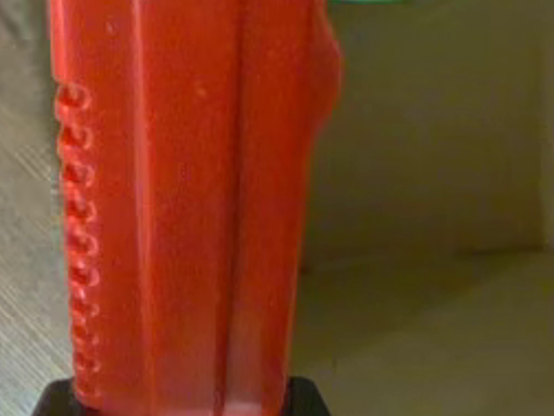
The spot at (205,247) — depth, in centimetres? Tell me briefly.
I'd estimate 7.0 cm.

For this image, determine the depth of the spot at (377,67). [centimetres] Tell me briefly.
The depth is 22.4 cm.

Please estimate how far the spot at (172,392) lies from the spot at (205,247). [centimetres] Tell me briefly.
I get 1.8 cm.

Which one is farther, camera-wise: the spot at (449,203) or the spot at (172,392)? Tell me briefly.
The spot at (449,203) lies farther out.

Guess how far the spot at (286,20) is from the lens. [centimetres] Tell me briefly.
The depth is 6.1 cm.

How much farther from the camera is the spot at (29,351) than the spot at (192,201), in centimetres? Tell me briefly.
I'd say 19.0 cm.

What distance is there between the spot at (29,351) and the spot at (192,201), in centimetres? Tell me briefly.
Close to 21.4 cm.

